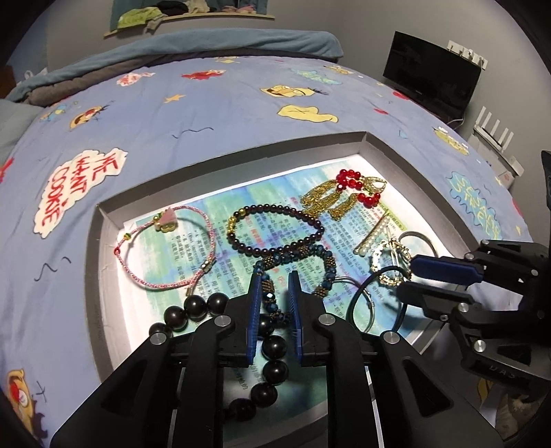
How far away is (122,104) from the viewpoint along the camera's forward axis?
325 millimetres

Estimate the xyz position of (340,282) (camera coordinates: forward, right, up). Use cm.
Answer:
(14.3, 4.6, -3.9)

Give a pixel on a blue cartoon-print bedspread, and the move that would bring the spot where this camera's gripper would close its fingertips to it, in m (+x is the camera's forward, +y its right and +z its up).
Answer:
[207, 103], offset (0.184, -0.120, 0.253)

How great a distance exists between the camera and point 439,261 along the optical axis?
0.114 m

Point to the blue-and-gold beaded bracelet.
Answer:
(303, 253)

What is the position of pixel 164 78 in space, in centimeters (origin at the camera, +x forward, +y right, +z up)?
(44.6, -32.5, 43.7)

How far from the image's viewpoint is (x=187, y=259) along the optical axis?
0.467 ft

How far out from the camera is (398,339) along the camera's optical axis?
62 mm

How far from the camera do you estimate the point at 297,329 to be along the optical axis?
7.6cm

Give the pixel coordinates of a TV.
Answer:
[430, 72]

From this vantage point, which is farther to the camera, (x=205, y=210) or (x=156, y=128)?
(x=156, y=128)

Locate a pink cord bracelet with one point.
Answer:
[172, 255]

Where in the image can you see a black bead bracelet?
(272,345)

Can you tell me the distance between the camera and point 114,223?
0.143 m

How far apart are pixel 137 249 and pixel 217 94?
0.350 meters

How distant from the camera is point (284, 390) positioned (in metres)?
0.095

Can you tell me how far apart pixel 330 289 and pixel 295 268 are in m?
0.029

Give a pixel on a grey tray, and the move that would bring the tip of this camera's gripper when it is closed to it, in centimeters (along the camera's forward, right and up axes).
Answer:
(103, 241), offset (-0.5, -13.3, 2.4)

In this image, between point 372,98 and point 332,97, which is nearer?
point 332,97

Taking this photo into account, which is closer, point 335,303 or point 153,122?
point 335,303

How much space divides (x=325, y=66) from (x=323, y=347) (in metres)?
1.006

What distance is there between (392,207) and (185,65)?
2.734ft

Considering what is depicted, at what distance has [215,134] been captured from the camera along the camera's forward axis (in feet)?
0.803
